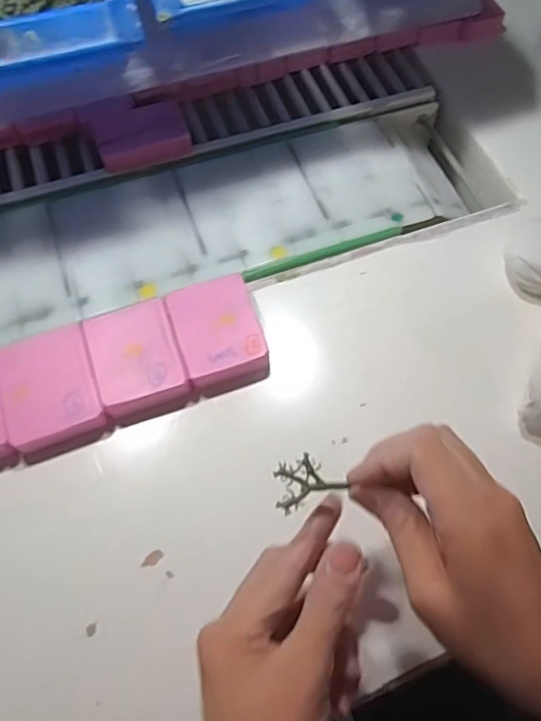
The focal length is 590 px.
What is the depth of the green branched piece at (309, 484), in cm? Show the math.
Opposite edges: (277, 508), (346, 480)
True size ≈ 3.7 cm
Size in pixels = √((346 − 277)² + (508 − 480)²) = 74 px
Distance from the camera = focal length × true size / size in pixels = 590 × 3.7 / 74 = 29.5 cm
